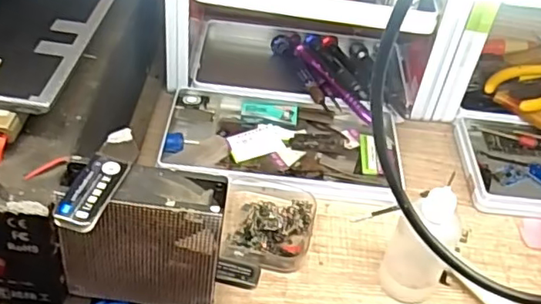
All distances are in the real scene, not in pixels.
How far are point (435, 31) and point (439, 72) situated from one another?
35mm

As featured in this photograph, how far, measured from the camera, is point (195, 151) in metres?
0.427

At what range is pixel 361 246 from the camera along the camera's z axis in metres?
0.385

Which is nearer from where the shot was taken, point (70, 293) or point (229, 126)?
point (70, 293)

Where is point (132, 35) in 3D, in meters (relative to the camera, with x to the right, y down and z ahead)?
(-0.097, -0.082, 0.408)

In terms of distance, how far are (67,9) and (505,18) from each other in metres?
0.399

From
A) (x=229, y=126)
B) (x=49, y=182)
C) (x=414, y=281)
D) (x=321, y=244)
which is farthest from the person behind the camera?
(x=229, y=126)

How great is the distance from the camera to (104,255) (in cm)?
30.7

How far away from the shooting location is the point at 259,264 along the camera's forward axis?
0.363 meters

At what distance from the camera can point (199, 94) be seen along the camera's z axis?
472mm

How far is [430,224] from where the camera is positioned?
32.3 centimetres

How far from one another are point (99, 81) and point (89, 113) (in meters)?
0.031

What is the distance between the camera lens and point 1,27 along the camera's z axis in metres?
0.317

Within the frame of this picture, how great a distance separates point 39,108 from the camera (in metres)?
0.284

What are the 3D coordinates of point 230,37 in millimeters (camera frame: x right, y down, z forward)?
(-38, -107, 538)

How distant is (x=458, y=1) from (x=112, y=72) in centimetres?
24.6

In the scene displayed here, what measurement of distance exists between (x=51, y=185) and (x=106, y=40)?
0.398ft

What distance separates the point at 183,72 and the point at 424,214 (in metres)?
0.230

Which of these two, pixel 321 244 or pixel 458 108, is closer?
pixel 321 244

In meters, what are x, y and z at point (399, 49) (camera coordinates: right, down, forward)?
(0.117, -0.093, 0.525)

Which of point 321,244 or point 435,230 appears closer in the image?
point 435,230

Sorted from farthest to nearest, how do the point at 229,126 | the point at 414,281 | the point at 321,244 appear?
1. the point at 229,126
2. the point at 321,244
3. the point at 414,281

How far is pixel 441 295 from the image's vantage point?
362 mm
